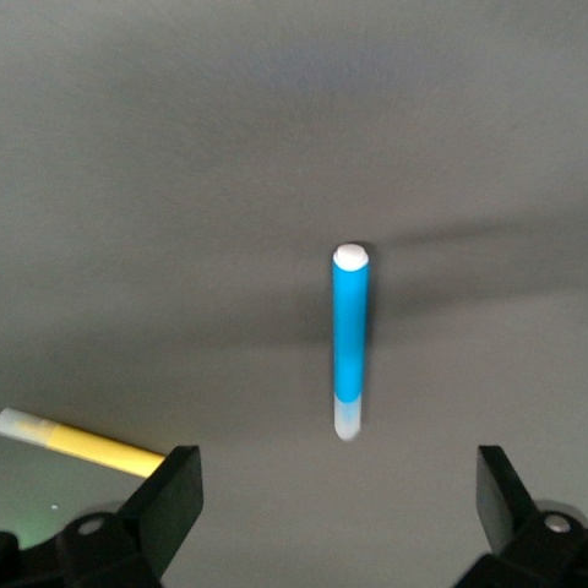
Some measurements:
Judging by the image, how wide do you think the blue marker is in inches? 0.6
